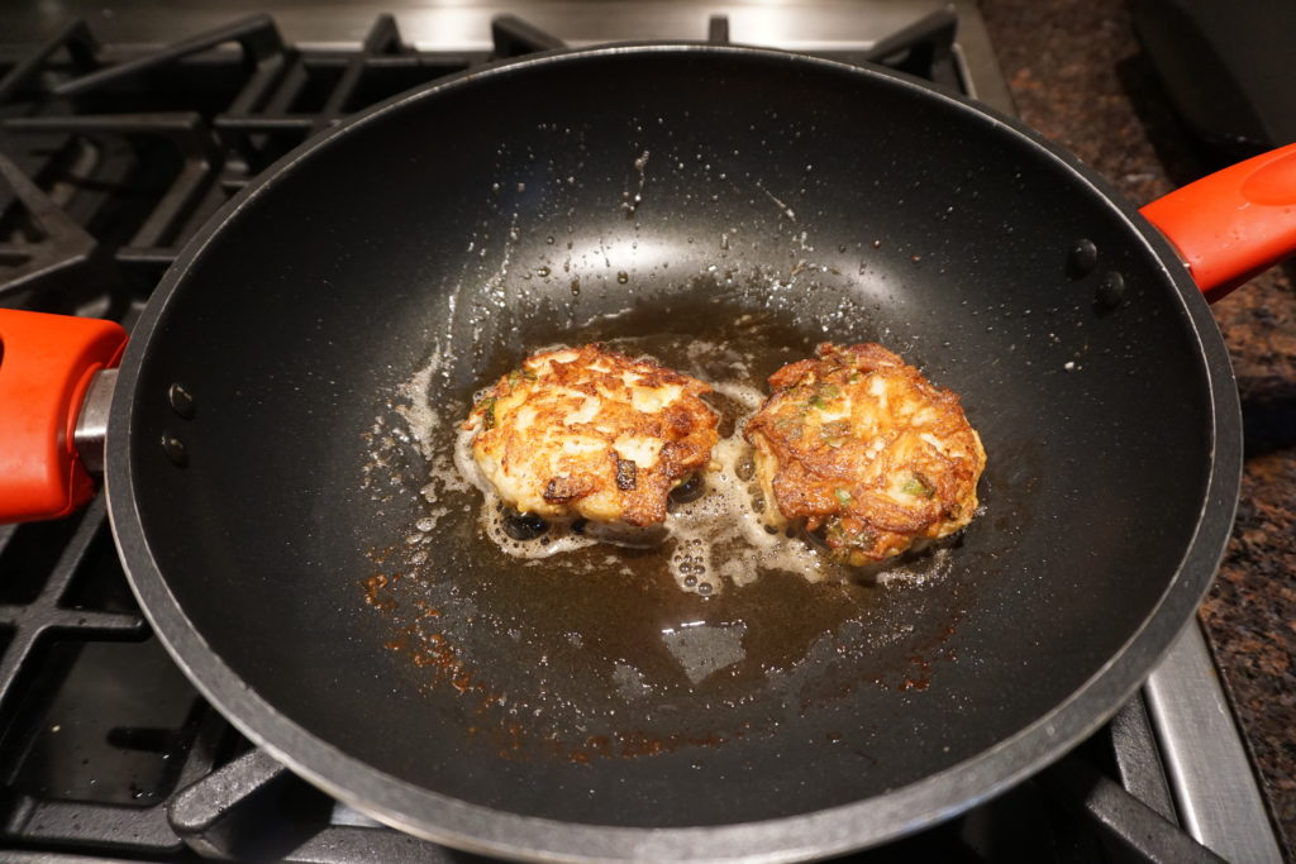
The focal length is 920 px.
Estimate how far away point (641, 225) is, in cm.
33.8
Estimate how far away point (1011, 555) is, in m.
0.263
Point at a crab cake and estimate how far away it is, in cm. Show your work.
Pixel: (591, 435)
Endpoints: (465, 428), (715, 435)
Size in the image = √((715 - 465)² + (435 - 428)²) = 250 px
Actual size ≈ 7.6 cm
Distance = focal length · actual size / size in the image = 920 · 7.6 / 250 = 28.0 cm
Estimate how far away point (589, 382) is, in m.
0.288
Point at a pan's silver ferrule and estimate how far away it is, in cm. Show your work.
Pixel: (95, 420)
Endpoints: (87, 471), (103, 370)
Size in the image = √((103 - 87)² + (471 - 370)²) = 102 px
Actual size ≈ 2.6 cm
Distance = focal length · actual size / size in the image = 920 · 2.6 / 102 = 23.5 cm
